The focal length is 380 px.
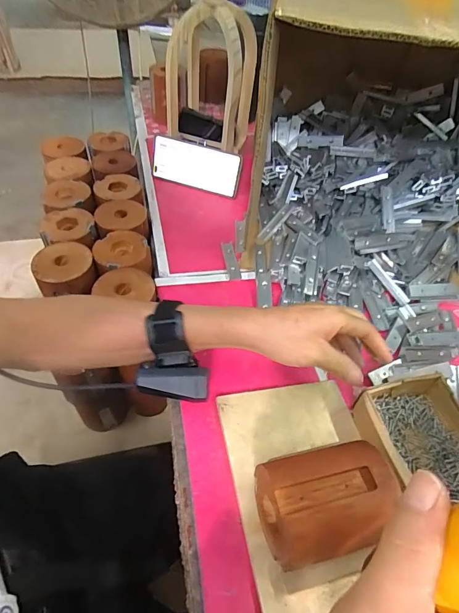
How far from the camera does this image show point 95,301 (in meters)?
0.361

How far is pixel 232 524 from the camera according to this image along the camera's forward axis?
343 millimetres

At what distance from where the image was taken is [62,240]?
1.781ft

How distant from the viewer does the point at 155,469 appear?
1.839 feet

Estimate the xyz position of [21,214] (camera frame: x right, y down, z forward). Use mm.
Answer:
(-995, -442, 1809)

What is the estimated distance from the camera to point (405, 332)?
19.55 inches

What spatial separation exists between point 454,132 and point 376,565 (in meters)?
0.747

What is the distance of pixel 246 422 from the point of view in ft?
1.334

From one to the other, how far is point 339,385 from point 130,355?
0.805 feet

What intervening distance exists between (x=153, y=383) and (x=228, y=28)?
0.500 metres

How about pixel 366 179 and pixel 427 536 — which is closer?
pixel 427 536

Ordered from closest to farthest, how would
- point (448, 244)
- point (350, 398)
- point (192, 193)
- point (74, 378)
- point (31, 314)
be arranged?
1. point (31, 314)
2. point (350, 398)
3. point (74, 378)
4. point (448, 244)
5. point (192, 193)

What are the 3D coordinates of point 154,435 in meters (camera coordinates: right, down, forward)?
(-0.134, 0.230, 0.673)

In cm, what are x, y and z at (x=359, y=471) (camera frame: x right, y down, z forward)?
(10.6, 13.4, 30.8)

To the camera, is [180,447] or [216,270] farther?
[216,270]

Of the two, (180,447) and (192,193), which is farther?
(192,193)

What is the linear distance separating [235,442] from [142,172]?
535 mm

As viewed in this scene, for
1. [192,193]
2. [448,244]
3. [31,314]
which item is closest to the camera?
[31,314]

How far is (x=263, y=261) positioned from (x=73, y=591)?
1.447ft

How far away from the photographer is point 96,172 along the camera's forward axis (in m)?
0.658

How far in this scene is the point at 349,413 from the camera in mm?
429

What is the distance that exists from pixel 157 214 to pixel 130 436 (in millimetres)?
391

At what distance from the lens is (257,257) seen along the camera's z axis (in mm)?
577
